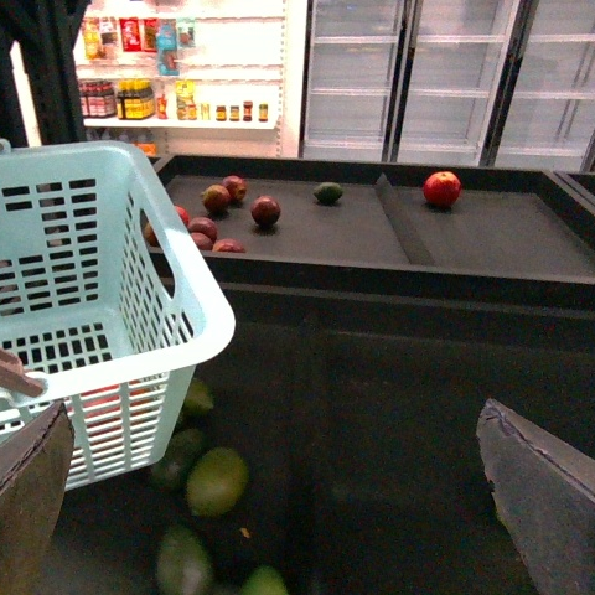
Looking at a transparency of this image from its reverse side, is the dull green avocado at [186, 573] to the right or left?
Right

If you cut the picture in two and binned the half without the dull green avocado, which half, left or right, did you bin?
Right

